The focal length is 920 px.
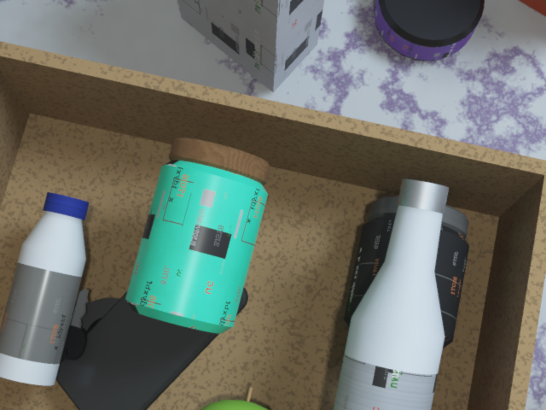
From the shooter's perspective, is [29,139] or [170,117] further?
[29,139]

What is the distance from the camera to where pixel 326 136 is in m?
0.630

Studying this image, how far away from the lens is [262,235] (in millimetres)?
714

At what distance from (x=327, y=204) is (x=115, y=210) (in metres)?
0.165

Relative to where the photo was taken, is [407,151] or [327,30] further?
[327,30]

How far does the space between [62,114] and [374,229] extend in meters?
0.259

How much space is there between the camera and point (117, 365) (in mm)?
647

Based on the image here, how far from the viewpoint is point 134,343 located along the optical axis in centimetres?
64.6

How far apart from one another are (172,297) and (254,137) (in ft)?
0.504

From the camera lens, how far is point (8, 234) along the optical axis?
0.710m

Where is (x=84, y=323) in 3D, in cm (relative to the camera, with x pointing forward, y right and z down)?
(67.5, -13.8, 8.6)

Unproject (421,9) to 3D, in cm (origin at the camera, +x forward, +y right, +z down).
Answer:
(72.9, 11.7, -15.4)

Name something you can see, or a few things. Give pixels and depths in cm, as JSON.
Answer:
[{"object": "bottle", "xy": [399, 314], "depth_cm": 56.2}, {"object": "key", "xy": [76, 331], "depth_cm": 65.9}, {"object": "jar", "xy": [200, 236], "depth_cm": 56.9}]

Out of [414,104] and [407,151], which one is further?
[414,104]

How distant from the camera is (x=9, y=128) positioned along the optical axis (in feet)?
2.283

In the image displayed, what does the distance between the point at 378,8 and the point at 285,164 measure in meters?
0.149

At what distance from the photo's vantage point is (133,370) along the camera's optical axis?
0.643 meters

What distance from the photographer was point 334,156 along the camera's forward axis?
669mm
